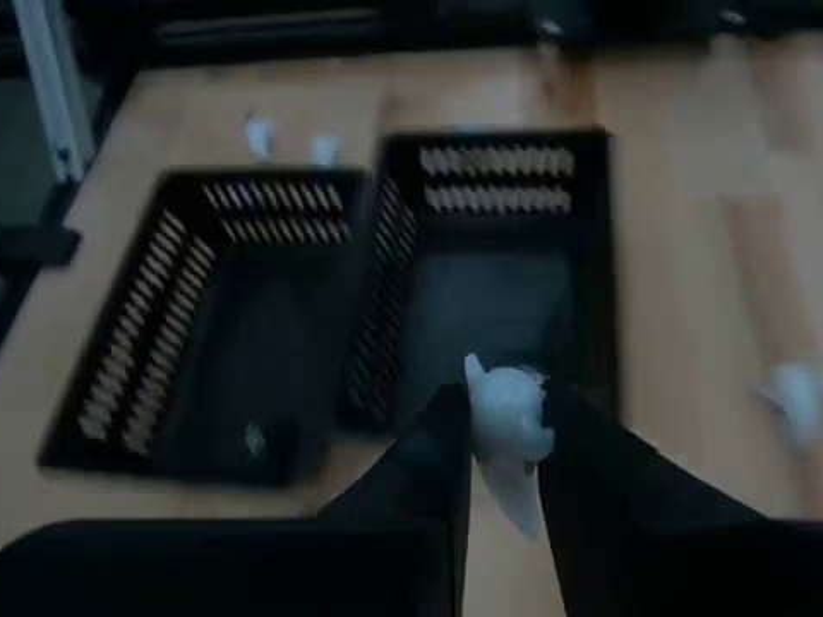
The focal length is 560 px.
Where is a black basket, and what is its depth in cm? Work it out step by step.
Pixel: (203, 400)
Edges: (193, 478), (224, 171)
Apparent size = √((224 - 193)² + (478 - 171)²) = 309 px
Physical size ≈ 15.0 cm
Distance = focal length × physical size / apparent size = 560 × 15.0 / 309 = 27.2 cm
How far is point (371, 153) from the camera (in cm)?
34.9
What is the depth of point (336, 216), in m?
0.295
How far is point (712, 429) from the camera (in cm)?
24.5
